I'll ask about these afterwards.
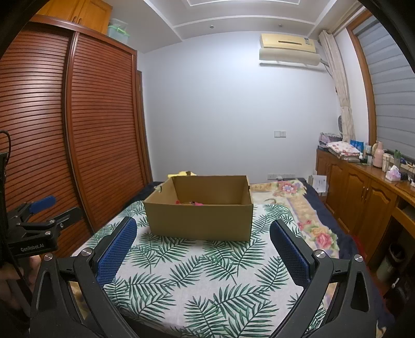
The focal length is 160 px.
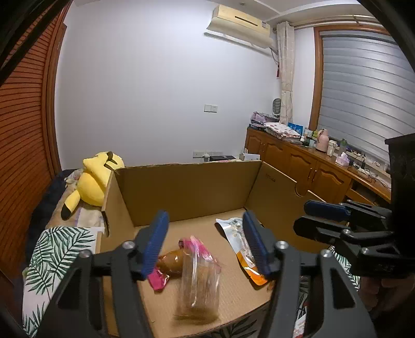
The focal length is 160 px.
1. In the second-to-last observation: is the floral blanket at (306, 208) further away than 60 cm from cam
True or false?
true
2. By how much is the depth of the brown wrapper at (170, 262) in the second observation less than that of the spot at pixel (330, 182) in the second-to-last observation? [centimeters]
132.3 cm
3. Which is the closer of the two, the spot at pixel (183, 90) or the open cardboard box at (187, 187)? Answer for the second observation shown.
the open cardboard box at (187, 187)
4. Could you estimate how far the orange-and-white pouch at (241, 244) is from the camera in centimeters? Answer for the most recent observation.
26.0 cm
